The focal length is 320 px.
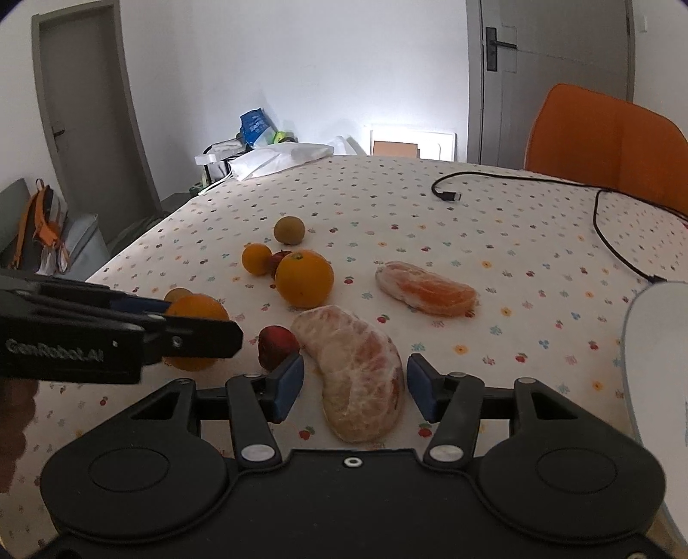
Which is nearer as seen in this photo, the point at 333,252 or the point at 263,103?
the point at 333,252

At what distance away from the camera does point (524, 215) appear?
0.307 m

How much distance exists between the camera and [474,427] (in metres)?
0.066

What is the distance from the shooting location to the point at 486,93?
127.8 centimetres

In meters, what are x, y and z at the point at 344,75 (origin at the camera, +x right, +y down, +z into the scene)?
(-0.052, -1.136, 1.483)

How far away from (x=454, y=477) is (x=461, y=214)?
0.983ft

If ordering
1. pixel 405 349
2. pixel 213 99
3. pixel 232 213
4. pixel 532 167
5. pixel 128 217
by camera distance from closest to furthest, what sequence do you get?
pixel 405 349 < pixel 232 213 < pixel 532 167 < pixel 213 99 < pixel 128 217

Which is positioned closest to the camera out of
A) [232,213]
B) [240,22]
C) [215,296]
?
[215,296]

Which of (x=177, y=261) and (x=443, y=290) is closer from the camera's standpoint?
(x=443, y=290)

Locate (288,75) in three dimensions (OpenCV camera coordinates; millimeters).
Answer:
(-380, -1222, 1567)

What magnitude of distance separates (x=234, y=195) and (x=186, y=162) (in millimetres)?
2326

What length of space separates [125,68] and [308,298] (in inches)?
115.62

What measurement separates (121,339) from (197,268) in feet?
0.688

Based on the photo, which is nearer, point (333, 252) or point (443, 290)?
point (443, 290)

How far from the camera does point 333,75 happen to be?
4.912 feet

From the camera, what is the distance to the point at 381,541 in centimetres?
3.6

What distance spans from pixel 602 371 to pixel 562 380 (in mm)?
33

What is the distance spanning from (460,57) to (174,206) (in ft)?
7.680

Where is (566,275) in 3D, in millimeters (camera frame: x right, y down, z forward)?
(174, -7, 221)

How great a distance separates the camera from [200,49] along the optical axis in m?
1.564

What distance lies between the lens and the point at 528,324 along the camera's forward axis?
18.8 cm

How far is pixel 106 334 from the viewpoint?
7.3 cm

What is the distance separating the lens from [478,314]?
0.658ft
